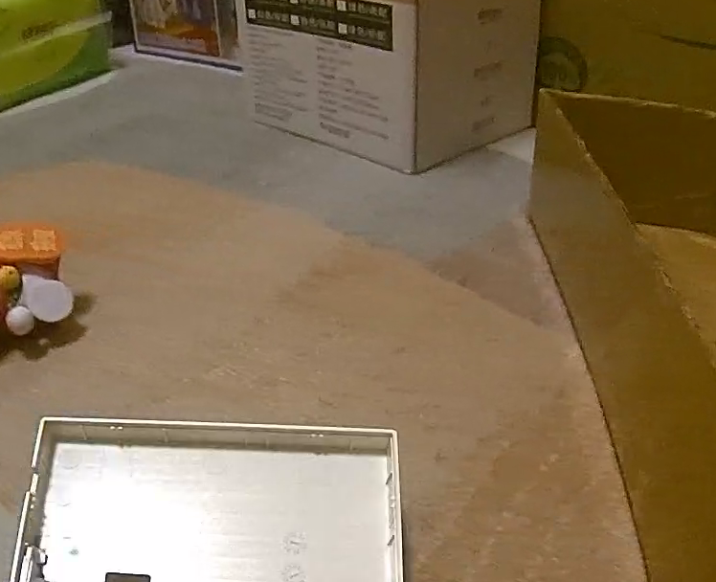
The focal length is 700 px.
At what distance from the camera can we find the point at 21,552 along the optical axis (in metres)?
0.126

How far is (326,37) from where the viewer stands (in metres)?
0.373

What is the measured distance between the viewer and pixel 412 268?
30.0 centimetres

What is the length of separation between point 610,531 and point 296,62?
304 mm

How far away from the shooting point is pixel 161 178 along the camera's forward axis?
1.218 feet

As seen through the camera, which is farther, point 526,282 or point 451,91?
point 451,91

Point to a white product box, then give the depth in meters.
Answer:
(355,8), 0.351 meters

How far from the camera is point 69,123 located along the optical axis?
0.452 metres

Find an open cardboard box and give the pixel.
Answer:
[671, 333]

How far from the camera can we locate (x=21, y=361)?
239mm

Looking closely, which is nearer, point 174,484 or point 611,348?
point 174,484

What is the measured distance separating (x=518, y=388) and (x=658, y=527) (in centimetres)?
7.6

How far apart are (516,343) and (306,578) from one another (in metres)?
0.150

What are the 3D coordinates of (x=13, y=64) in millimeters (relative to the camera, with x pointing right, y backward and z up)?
(-244, -480, 184)

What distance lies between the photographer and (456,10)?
0.353 m

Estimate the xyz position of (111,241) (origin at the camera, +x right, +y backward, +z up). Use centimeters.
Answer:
(-11.0, -31.2, 2.5)

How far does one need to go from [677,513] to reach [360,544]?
0.281ft

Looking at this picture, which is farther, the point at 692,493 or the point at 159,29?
the point at 159,29

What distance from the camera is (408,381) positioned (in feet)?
0.783
